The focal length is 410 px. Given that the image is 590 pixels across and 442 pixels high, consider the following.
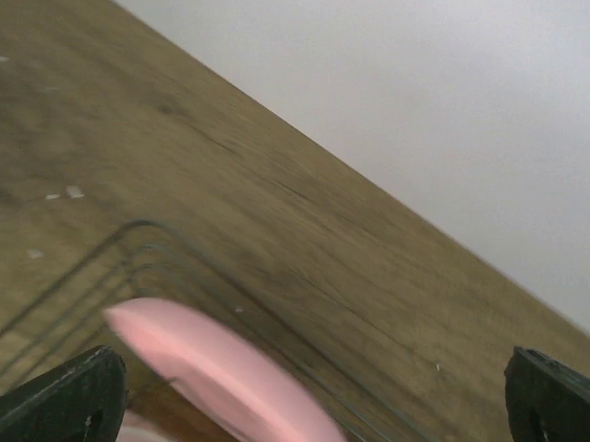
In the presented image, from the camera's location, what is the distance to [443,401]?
1.409ft

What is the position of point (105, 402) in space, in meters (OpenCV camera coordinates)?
(-0.040, 0.039, 0.087)

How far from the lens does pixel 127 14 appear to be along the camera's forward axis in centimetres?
53.8

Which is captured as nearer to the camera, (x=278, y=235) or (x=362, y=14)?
(x=362, y=14)

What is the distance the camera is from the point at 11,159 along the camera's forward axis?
411 millimetres

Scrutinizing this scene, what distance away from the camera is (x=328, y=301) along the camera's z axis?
0.443 meters

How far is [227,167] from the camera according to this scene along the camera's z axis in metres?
0.481

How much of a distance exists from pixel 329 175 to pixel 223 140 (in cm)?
13.7

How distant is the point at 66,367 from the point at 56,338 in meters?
0.327

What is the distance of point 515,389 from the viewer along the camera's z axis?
8.9cm

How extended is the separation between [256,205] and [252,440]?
0.247 meters

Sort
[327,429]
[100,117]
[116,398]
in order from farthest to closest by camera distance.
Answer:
[100,117]
[327,429]
[116,398]

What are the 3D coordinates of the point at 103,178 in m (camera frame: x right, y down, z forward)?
(-0.199, -0.044, 0.430)

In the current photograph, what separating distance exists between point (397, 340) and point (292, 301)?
4.95 inches

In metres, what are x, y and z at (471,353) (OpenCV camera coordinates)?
(0.205, 0.154, 0.464)

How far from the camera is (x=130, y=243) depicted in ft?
1.342

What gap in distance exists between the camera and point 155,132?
0.473 meters

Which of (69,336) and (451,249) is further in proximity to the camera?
(451,249)

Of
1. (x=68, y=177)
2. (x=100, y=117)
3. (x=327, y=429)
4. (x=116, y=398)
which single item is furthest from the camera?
(x=100, y=117)

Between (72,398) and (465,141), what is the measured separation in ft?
1.396

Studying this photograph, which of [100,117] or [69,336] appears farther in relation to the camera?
[100,117]

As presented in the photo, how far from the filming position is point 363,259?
1.573ft

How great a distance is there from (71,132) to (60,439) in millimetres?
438
